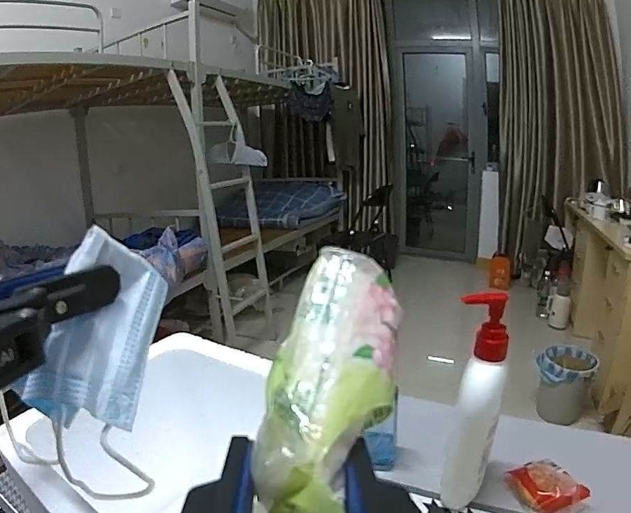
### What's the z-distance of point (582, 445) from the camera?
a) 1.3 ft
b) 2.5 ft
c) 1.8 ft
a) 1.3 ft

### the depth at point (198, 320)?
a) 7.8 ft
b) 14.9 ft
a) 7.8 ft

### How much greater is the camera distance to point (523, 221) than to point (148, 0)?
a) 2.0 ft
b) 1.2 ft
a) 2.0 ft

### Give me the range from the camera to point (323, 91).
a) 9.6 ft
b) 5.9 ft
a) 9.6 ft

### please estimate depth for point (555, 333)
a) 4.9 ft
b) 7.7 ft
b) 7.7 ft

